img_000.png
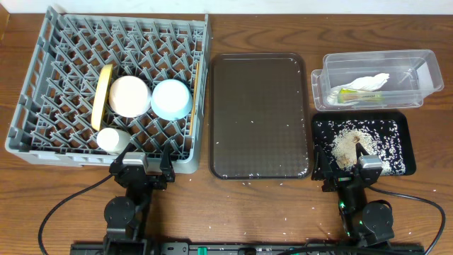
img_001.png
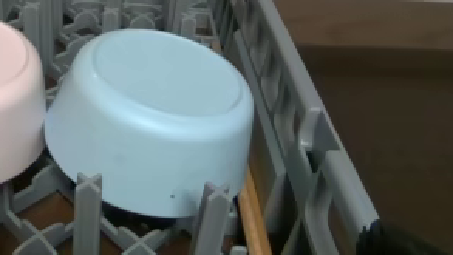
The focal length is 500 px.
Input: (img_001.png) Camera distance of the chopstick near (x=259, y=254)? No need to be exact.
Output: That's 11 inches.
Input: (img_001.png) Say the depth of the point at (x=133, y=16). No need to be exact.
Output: Maybe 20 inches.
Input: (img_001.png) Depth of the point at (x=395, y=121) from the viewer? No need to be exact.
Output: Estimated at 17 inches.
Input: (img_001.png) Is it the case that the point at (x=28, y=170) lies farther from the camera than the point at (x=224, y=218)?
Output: Yes.
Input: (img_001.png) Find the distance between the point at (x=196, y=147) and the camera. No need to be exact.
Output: I'd estimate 9 inches.
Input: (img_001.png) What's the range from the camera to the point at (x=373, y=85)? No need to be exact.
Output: 19 inches, roughly.
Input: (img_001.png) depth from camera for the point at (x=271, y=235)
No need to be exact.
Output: 12 inches or so.
